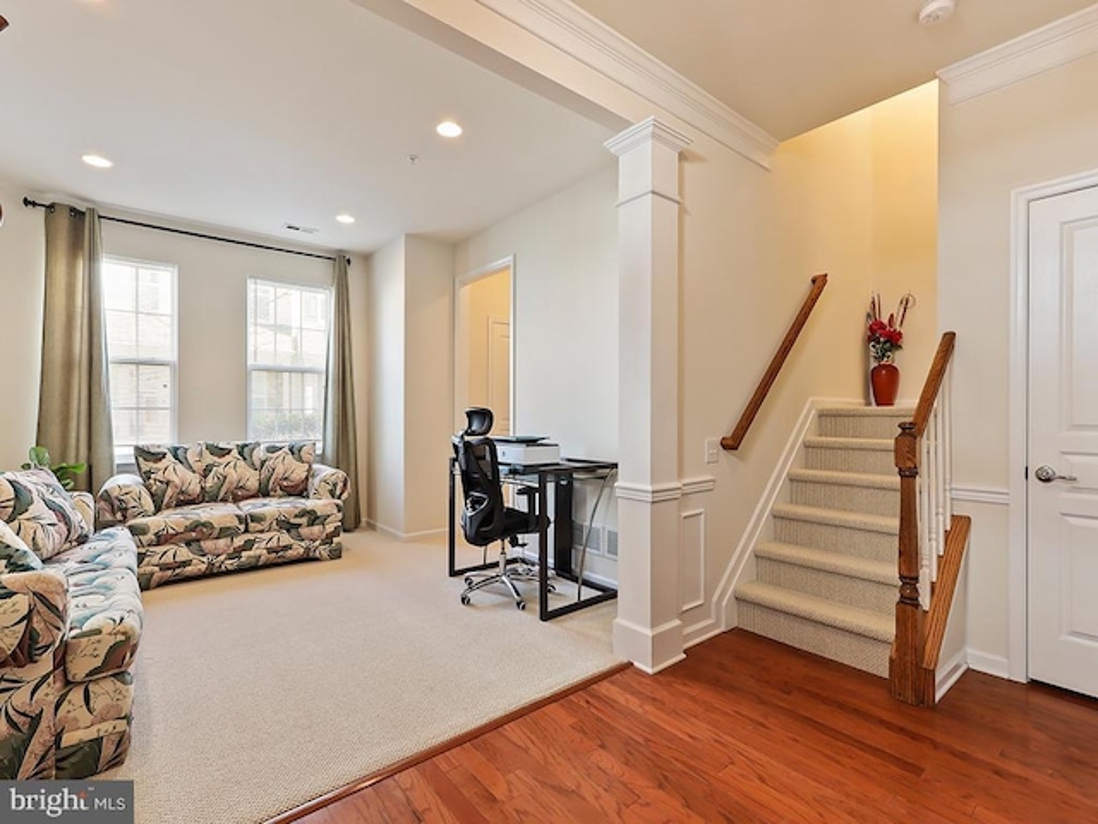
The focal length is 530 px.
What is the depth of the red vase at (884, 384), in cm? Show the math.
Endpoints: (884, 362), (884, 407)
Real span ≈ 30.7 cm
Span in the image = 407 − 362 = 45 px
Distance = focal length × real span ÷ span in the image = 530 × 30.7 ÷ 45 = 361.6 cm
